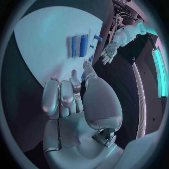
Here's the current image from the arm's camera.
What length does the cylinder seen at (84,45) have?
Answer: 6.4 centimetres
